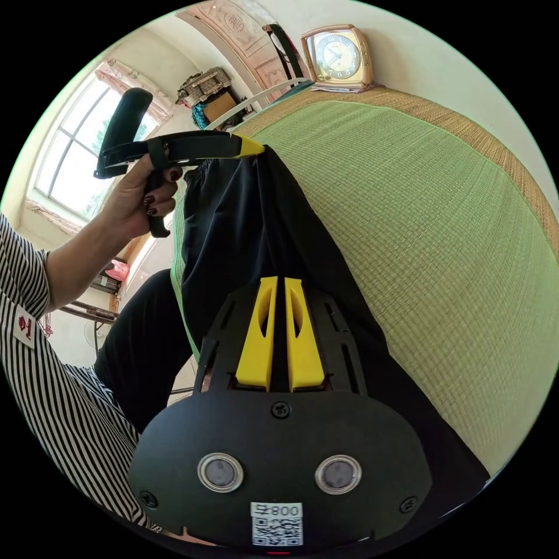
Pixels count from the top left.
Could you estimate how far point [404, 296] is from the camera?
16.1 cm.

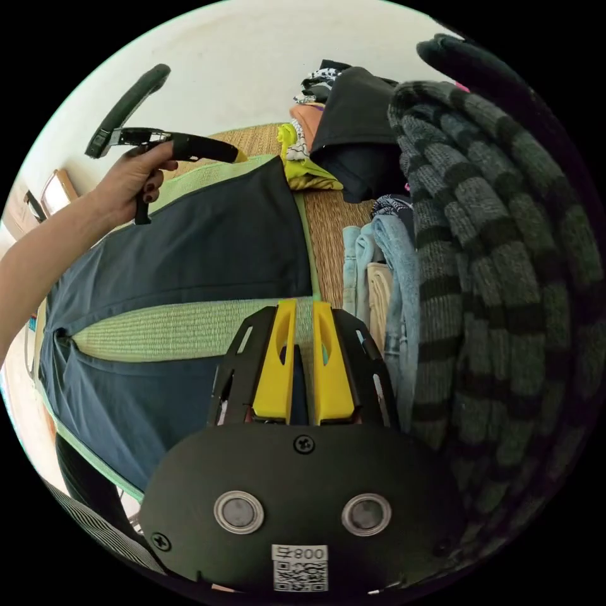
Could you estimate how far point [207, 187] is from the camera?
28.5 cm.

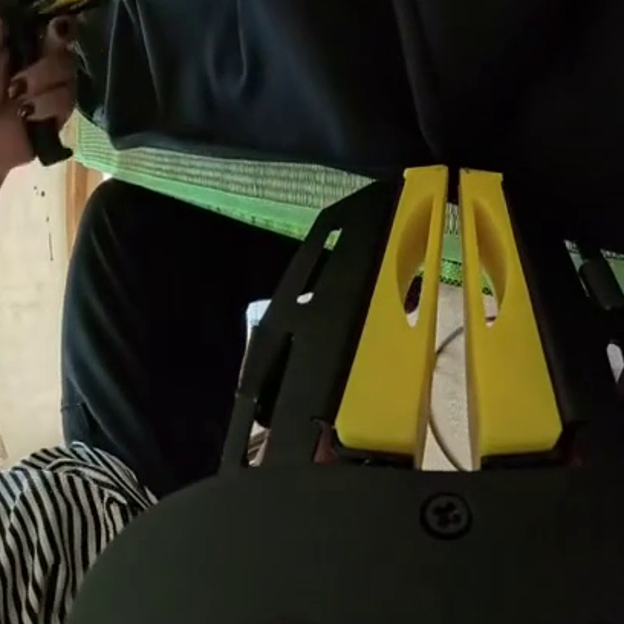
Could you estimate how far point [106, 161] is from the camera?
57.4 cm.

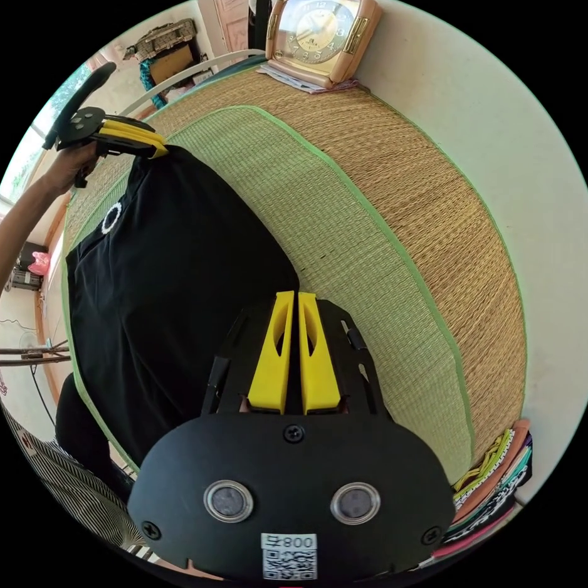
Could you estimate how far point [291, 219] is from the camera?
22.8 cm.

